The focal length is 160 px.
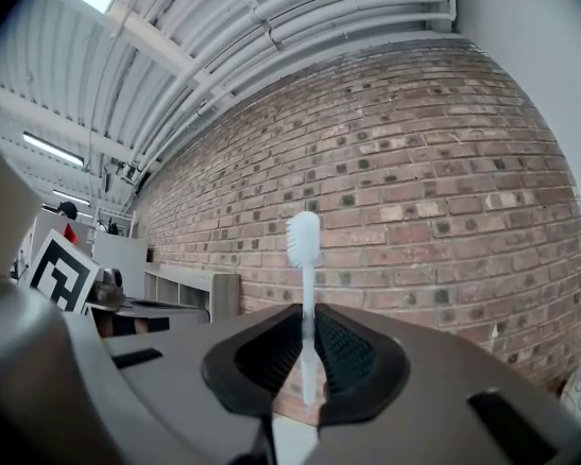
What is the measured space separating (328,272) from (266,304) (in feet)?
0.86

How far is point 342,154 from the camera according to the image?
50.5 centimetres

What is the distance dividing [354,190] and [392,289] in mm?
310

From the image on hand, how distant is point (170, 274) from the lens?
0.67 metres

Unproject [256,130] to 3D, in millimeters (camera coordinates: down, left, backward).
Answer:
(-563, 198, -795)

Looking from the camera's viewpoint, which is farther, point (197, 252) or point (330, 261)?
point (197, 252)

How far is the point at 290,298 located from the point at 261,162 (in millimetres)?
588

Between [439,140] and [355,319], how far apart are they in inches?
23.76

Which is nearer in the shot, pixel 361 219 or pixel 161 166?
pixel 361 219

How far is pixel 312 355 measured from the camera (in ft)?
0.34

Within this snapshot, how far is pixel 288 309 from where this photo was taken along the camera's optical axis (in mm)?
103

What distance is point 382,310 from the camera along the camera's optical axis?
0.36 meters

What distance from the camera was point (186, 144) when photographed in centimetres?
141.2

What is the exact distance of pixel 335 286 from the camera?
1.461 ft

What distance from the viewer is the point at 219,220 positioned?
0.79m

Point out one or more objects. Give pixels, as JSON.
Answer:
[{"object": "white toothbrush", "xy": [305, 258]}]

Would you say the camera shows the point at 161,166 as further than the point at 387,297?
Yes

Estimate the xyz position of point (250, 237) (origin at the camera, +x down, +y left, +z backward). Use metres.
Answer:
(0.020, 0.164, -0.650)
